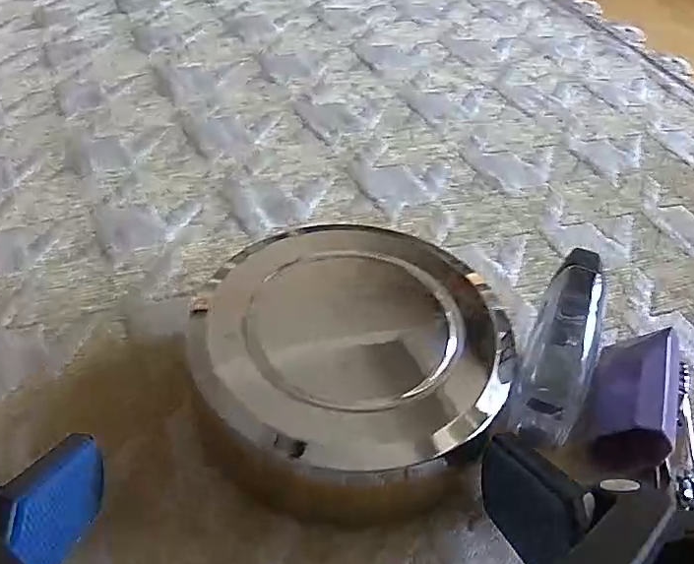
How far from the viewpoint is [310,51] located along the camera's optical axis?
31.7 cm

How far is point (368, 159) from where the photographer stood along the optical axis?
257mm

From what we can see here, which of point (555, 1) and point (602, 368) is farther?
point (555, 1)

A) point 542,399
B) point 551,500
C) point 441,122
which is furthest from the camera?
point 441,122

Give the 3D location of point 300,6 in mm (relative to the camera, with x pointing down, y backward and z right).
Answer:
(-139, -354, -22)

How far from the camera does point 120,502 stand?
156mm

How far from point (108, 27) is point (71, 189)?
132 millimetres

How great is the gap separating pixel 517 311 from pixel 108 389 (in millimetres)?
114

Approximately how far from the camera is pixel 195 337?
0.163m

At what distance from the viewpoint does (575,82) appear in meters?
0.313

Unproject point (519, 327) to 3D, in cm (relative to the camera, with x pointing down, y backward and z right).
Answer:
(1.3, -20.3, 4.8)

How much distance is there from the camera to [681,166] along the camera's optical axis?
27.1cm

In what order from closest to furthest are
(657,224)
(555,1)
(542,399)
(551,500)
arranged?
(551,500) → (542,399) → (657,224) → (555,1)

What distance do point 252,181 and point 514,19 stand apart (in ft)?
0.640

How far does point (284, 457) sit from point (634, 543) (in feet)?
0.254

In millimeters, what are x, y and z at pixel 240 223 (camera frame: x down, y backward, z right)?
(-18, -228, -33)

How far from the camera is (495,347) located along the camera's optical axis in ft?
0.535

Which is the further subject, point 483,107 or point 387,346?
point 483,107

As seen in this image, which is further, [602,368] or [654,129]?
[654,129]

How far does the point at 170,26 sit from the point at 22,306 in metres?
0.186

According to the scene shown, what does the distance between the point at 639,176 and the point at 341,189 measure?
0.114 meters

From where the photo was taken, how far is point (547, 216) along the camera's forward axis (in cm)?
24.1

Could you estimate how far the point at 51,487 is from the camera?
11.2 cm
